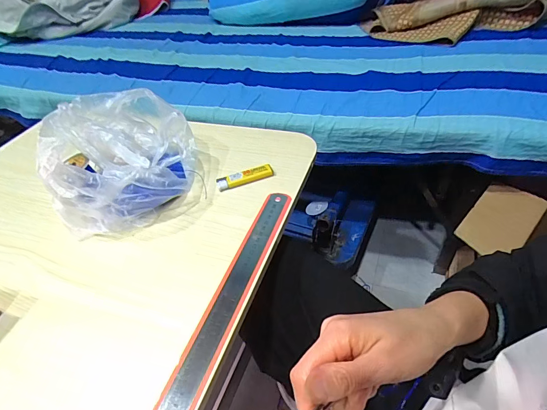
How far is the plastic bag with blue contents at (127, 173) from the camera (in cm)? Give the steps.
Opposite edges: (37, 163), (197, 163)
Physical size ≈ 22.2 cm
Apparent size = 197 − 37 = 160 px
Focal length ≈ 350 px
Distance from the camera = focal length × physical size / apparent size = 350 × 22.2 / 160 = 48.6 cm
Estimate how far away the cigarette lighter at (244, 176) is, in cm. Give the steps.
Opposite edges: (216, 186), (272, 169)
Physical size ≈ 8.5 cm
Apparent size = √((272 − 216)² + (186 − 169)²) = 59 px
Distance from the camera = focal length × physical size / apparent size = 350 × 8.5 / 59 = 50.4 cm
